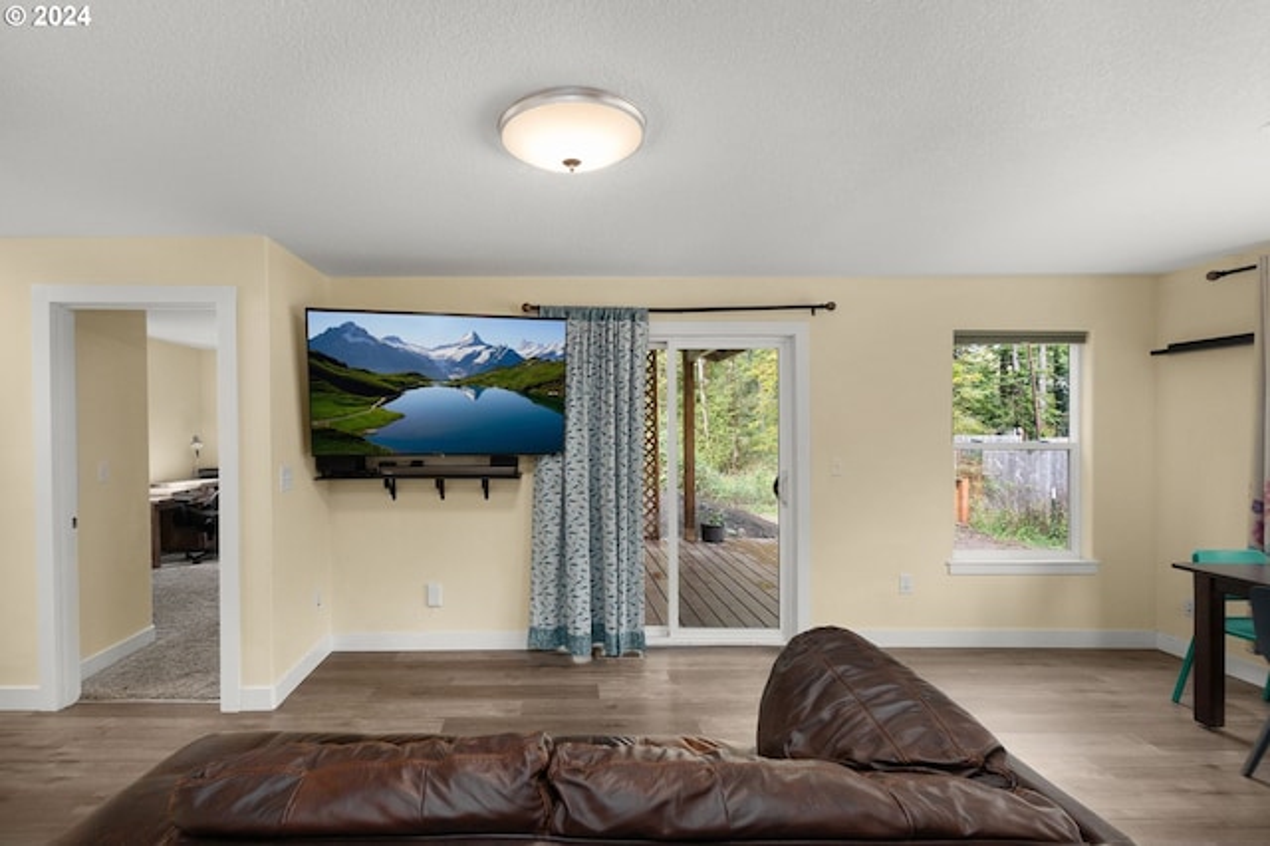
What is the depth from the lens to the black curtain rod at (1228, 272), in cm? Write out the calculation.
Edges: (1205, 277), (1257, 268)
Real span across the line of sight ≈ 29.9 cm
Apparent span = sqrt((1257 - 1205)^2 + (277 - 268)^2) = 53 px
Focal length ≈ 600 px
Depth = focal length * real span / apparent span = 600 * 29.9 / 53 = 338.5 cm
